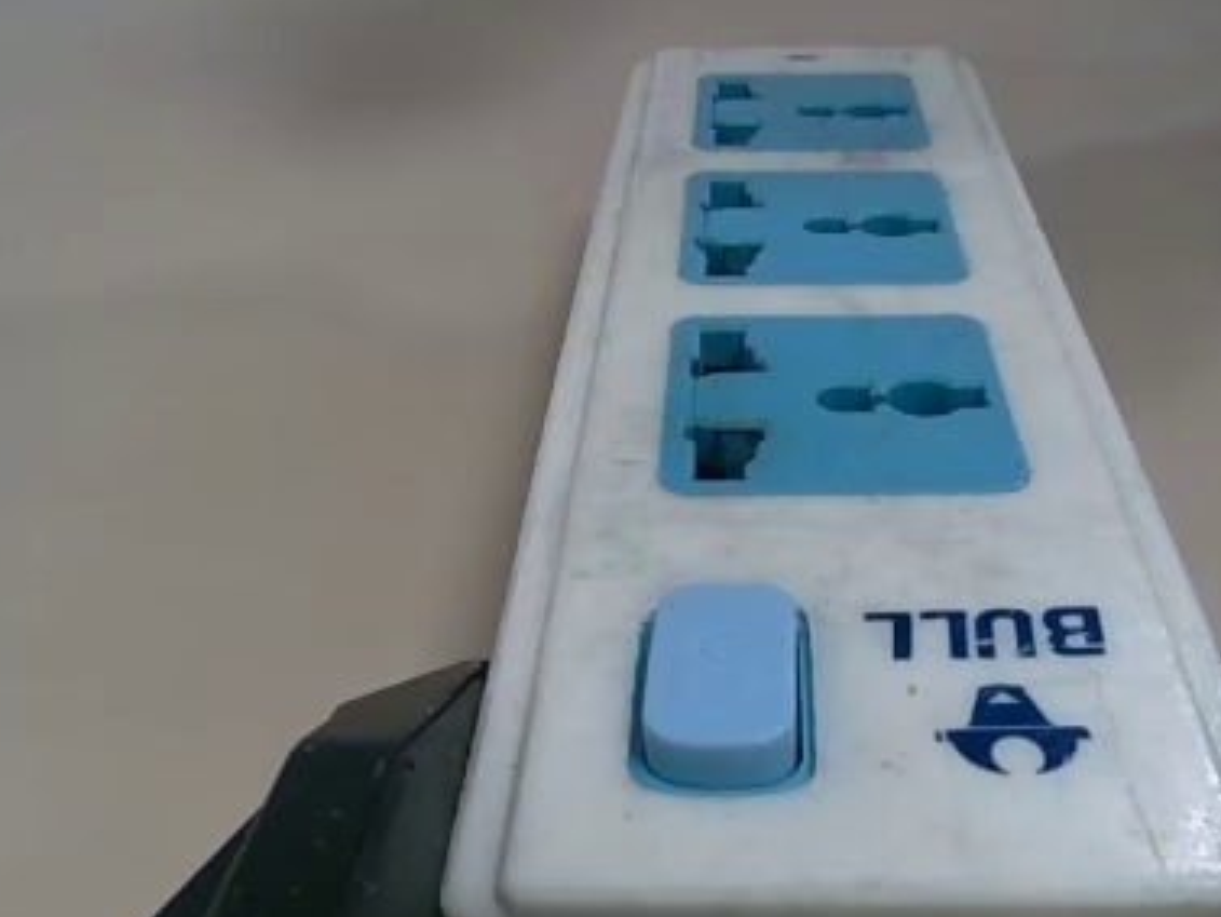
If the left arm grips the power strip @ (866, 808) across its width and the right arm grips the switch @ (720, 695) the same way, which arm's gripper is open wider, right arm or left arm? left arm
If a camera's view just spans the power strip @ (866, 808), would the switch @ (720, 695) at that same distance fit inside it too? yes
